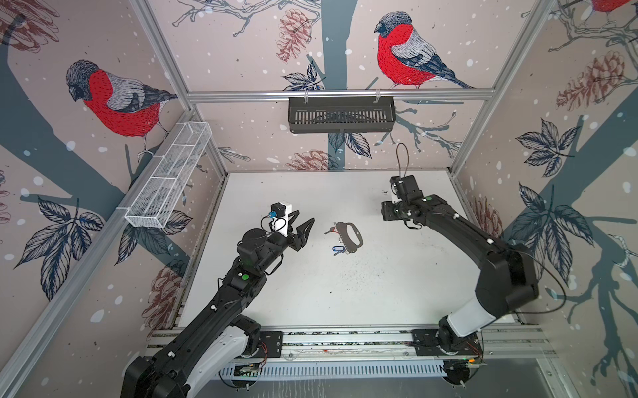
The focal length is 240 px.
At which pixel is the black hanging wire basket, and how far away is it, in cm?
(325, 114), 110.7 cm
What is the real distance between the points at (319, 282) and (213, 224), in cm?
53.7
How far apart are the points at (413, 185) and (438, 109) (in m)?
0.527
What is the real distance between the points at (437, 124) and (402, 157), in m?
0.224
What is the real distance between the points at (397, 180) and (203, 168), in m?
0.895
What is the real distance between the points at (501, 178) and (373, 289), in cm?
64.5
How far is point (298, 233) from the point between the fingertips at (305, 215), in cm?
8.4
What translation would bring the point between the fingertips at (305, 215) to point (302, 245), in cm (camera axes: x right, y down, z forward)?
-0.4, 7.8, -5.5
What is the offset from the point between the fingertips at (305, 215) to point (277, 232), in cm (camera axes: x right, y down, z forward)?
-7.2, 3.9, -7.4
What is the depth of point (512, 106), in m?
0.971
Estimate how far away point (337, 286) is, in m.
0.870
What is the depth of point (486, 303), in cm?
48.5
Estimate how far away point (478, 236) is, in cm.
50.8
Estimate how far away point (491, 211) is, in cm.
99.1
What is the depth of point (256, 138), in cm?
115.3
